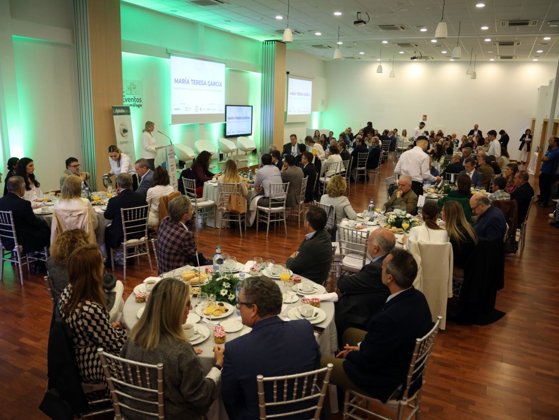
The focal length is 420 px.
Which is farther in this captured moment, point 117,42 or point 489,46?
point 489,46

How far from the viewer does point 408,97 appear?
789 inches

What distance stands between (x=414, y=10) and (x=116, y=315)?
355 inches

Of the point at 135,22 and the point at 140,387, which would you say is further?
the point at 135,22

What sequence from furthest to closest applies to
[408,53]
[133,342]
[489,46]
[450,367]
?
[408,53] → [489,46] → [450,367] → [133,342]

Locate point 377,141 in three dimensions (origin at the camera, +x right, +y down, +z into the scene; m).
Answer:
(3.09, -2.16, 13.23)

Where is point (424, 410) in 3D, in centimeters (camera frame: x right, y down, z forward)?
(110, 152, 318)

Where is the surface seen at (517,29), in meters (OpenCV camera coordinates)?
(6.17, -4.67, 10.82)

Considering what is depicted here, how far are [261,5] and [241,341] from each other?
8851 mm

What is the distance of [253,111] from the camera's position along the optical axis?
50.1 feet

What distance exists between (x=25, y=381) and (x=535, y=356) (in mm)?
4516

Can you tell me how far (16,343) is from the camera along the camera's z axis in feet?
12.8

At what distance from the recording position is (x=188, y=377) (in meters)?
2.09

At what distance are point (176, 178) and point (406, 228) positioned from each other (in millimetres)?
5439

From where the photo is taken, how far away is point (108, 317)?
8.42ft

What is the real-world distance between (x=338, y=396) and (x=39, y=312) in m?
3.30

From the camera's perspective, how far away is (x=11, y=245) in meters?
5.21

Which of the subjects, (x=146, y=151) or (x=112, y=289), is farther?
(x=146, y=151)

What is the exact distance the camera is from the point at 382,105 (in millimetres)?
20608

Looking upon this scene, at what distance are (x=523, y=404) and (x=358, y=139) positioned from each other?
1101cm

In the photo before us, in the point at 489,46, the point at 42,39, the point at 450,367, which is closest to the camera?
the point at 450,367

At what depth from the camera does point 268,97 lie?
48.8ft

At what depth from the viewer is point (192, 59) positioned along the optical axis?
1173 centimetres
